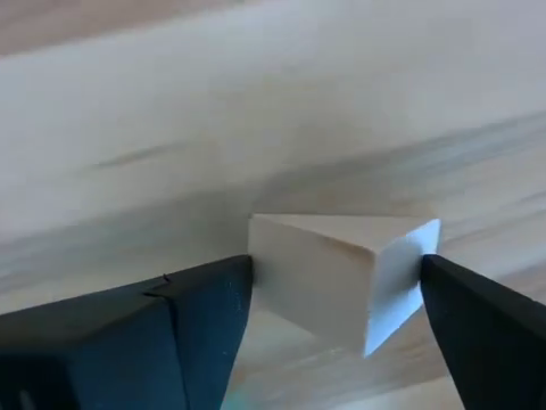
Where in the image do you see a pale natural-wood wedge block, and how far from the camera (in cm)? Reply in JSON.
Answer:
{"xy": [340, 277], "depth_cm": 9.2}

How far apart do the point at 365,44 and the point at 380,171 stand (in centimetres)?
3.5

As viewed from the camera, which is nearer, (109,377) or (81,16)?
(109,377)

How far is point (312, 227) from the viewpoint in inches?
3.91

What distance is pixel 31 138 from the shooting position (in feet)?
0.323

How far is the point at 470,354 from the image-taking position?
0.251 feet

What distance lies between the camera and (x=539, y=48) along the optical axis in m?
0.102

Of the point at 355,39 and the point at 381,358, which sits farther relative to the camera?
the point at 381,358

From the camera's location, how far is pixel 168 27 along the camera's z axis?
0.094 m

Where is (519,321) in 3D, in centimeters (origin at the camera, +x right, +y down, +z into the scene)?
(4.4, 2.1, 6.2)

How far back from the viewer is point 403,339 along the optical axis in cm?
12.5

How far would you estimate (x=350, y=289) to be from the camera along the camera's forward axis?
0.300 ft

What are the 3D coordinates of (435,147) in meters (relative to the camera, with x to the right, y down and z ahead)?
(0.049, -0.017, 0.107)

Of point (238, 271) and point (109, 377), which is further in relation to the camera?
point (238, 271)

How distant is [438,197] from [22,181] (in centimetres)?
11.8

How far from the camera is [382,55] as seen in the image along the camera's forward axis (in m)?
0.099

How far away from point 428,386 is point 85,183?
0.134 m

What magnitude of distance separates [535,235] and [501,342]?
0.237 feet
